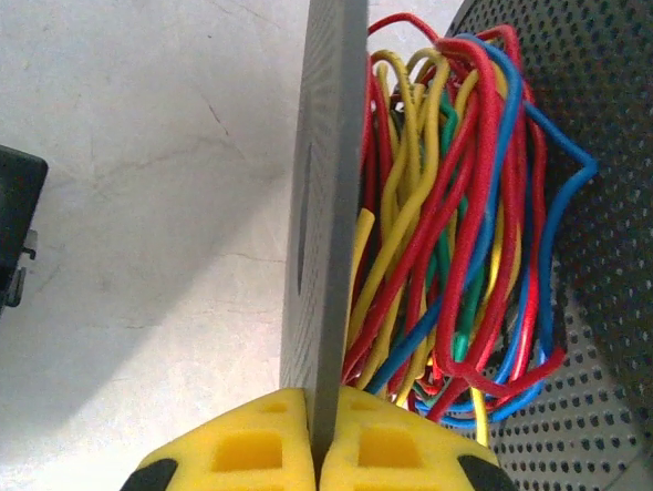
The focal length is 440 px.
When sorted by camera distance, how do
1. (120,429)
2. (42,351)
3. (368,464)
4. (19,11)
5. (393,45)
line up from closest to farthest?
(368,464) < (19,11) < (42,351) < (120,429) < (393,45)

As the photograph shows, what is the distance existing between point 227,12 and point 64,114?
0.095 m

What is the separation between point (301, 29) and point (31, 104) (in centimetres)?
14.2

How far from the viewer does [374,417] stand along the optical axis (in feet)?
0.245

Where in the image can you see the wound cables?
[451, 232]

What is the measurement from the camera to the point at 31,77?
0.176m

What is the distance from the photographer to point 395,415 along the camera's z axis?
76 mm

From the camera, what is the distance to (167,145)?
0.692ft

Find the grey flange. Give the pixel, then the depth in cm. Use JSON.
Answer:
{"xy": [334, 176], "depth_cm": 5.6}

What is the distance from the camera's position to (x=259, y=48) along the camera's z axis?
0.230 meters

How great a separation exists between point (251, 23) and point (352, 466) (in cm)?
22.5

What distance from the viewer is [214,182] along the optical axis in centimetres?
22.7

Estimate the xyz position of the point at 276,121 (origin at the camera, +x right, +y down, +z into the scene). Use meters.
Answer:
(-0.028, -0.069, 0.241)

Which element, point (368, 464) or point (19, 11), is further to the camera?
point (19, 11)

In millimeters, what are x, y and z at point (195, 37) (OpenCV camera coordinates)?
(-65, -103, 211)

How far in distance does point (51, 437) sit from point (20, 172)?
146 millimetres

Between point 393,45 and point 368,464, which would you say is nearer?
point 368,464

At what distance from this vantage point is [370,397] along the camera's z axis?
8.5 cm

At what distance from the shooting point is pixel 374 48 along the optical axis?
271 millimetres
